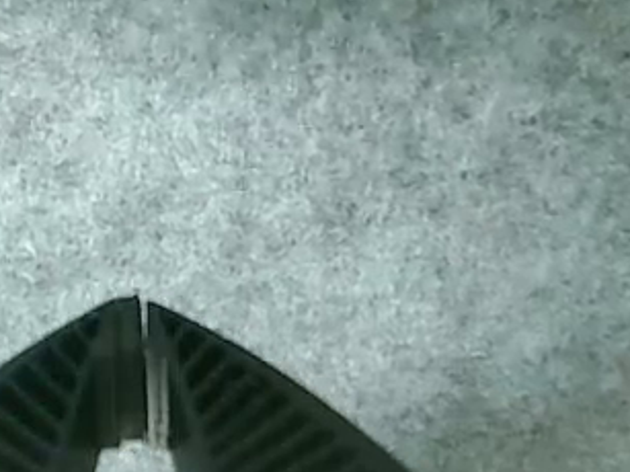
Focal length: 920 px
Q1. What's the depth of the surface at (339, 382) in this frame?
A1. 19.8 centimetres or so.

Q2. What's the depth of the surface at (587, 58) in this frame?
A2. 17.3 centimetres or so.

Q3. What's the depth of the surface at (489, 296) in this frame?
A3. 19.3 centimetres or so.

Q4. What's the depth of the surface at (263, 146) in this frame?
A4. 17.2 centimetres or so.

